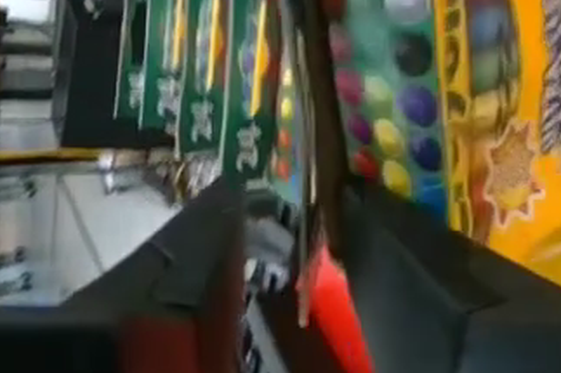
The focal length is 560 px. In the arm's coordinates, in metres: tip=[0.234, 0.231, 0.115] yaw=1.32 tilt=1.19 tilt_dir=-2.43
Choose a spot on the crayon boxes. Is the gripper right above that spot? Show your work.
Crayon boxes: at (250, 56)
Where the gripper would land: (296, 201)
Gap right in the picture ≈ -0.001 m
Gap up in the picture ≈ 0.029 m
Picture right, in the arm's axes = (cos(yaw), sin(yaw)) = (cos(1.32), sin(1.32)) = (0.248, 0.969)
Picture up, in the arm's axes = (-sin(yaw), cos(yaw)) = (-0.969, 0.248)
Move = gap right × picture right + gap up × picture up = -0.001 × (0.248, 0.969) + 0.029 × (-0.969, 0.248) = (-0.028, 0.006) m
Goal = tip + move = (0.234, 0.231) + (-0.028, 0.006) = (0.206, 0.237) m
Distance to move = √((-0.028)² + 0.006²) = 0.029 m
Lined up (within 0.02 m)? 0.029 ≥ 0.02, so no
